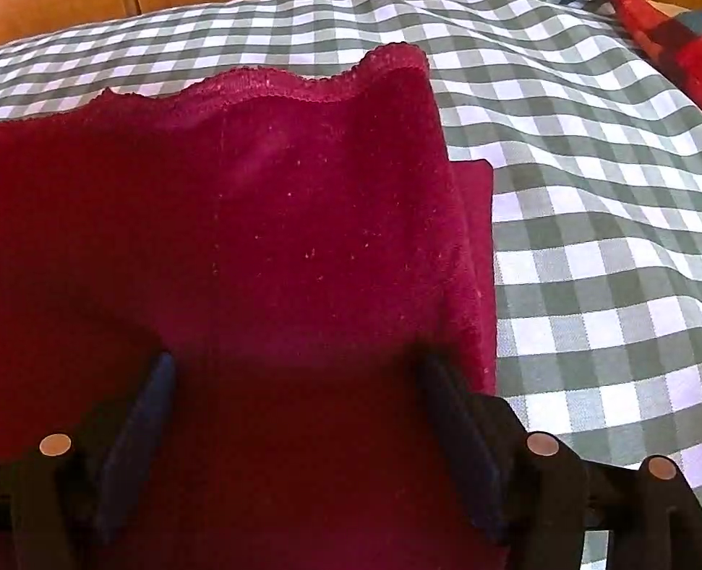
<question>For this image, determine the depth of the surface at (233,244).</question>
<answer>~12.9 centimetres.</answer>
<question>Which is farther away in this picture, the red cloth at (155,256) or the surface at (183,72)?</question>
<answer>The surface at (183,72).</answer>
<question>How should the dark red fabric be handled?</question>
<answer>Pinch an edge gently and lift slowly</answer>
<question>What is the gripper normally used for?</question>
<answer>It is used to grasp and move objects.</answer>
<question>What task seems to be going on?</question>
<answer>Folding or handling a dark red cloth</answer>
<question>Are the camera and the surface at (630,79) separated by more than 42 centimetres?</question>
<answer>Nope.</answer>
